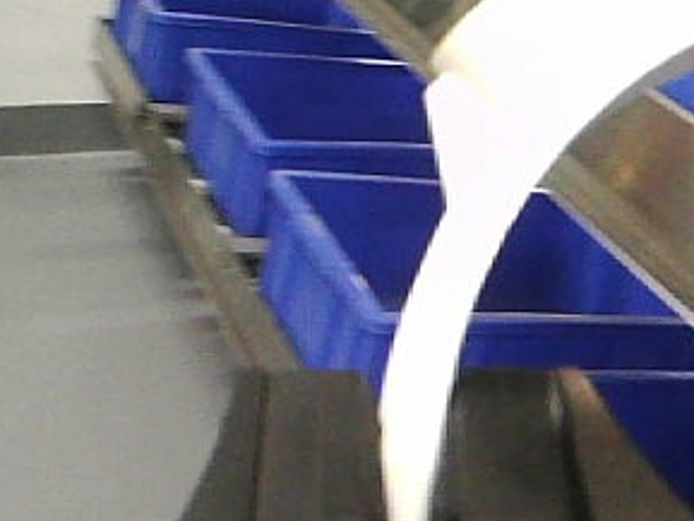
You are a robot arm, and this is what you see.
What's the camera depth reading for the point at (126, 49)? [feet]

7.2 ft

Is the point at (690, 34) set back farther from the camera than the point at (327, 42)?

no

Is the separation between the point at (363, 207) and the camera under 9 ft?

yes

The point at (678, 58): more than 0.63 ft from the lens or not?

no

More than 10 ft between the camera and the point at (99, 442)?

no

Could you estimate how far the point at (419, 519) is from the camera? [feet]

0.3 ft

